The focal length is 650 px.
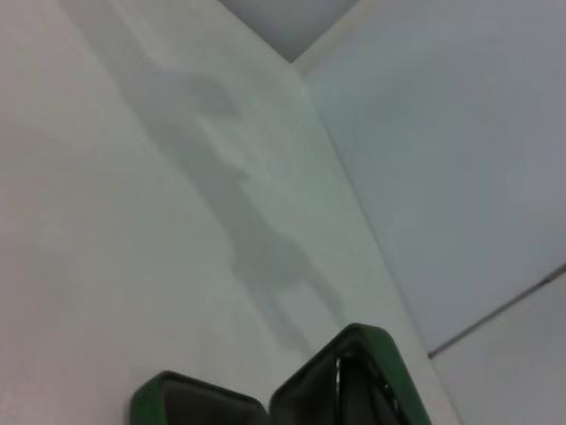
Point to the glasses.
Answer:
(340, 398)

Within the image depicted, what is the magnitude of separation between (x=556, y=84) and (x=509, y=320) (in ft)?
0.61

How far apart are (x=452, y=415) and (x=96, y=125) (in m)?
0.31

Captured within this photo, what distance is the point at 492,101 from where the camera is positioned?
53.3cm

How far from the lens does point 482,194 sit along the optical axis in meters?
0.51

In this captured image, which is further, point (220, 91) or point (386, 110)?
point (386, 110)

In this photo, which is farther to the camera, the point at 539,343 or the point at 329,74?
the point at 329,74

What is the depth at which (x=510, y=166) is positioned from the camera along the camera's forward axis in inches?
19.76

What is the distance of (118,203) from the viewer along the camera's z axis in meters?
0.29

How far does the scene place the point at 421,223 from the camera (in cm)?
53.4

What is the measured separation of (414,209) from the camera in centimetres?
54.3

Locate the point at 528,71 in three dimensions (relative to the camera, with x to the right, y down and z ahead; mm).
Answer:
(198, -113, 523)

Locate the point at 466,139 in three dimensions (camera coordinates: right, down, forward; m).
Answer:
(0.152, -0.060, 0.535)

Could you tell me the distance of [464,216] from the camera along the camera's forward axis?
1.676ft

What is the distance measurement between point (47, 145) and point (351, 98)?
40.2cm

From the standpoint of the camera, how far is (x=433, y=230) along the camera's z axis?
1.720 ft

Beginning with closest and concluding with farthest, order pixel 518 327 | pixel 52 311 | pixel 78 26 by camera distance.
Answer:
1. pixel 52 311
2. pixel 78 26
3. pixel 518 327

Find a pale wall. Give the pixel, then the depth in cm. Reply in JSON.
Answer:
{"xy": [483, 114], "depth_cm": 53.3}

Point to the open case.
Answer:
(151, 410)

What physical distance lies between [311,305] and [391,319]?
11.3 cm
